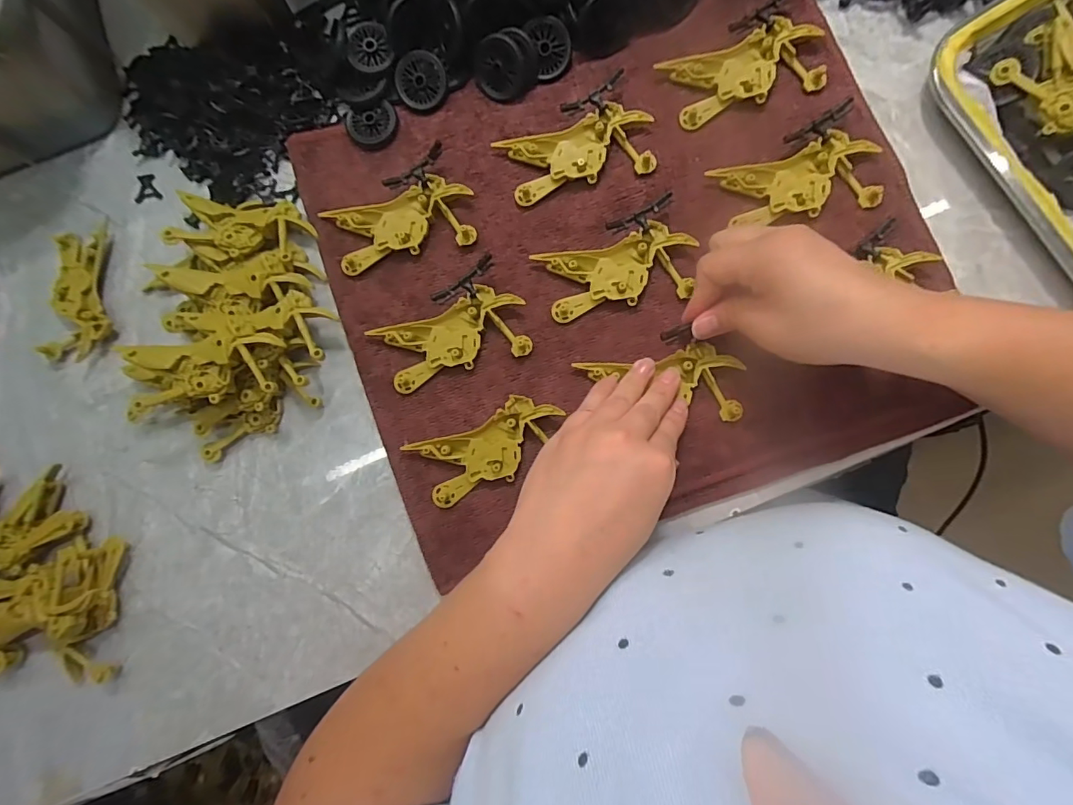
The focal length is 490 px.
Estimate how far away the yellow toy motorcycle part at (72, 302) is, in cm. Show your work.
Edge pixels: (72, 233), (77, 361)
Actual span ≈ 9.4 cm
Span in the image = √((77 − 72)² + (361 − 233)²) = 128 px
Distance = focal length × actual span / span in the image = 490 × 9.4 / 128 = 36.0 cm
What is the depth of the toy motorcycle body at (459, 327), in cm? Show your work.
Edge pixels: (386, 344), (524, 300)
Actual span ≈ 9.9 cm
Span in the image = √((524 − 386)² + (344 − 300)²) = 145 px
Distance = focal length × actual span / span in the image = 490 × 9.9 / 145 = 33.5 cm
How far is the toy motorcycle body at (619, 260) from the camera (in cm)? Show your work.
Edge pixels: (550, 309), (698, 242)
Actual span ≈ 10.9 cm
Span in the image = √((698 − 550)² + (309 − 242)²) = 162 px
Distance = focal length × actual span / span in the image = 490 × 10.9 / 162 = 33.0 cm
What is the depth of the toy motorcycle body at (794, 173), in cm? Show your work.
Edge pixels: (705, 176), (881, 148)
Actual span ≈ 11.8 cm
Span in the image = √((881 − 705)² + (176 − 148)²) = 178 px
Distance = focal length × actual span / span in the image = 490 × 11.8 / 178 = 32.5 cm
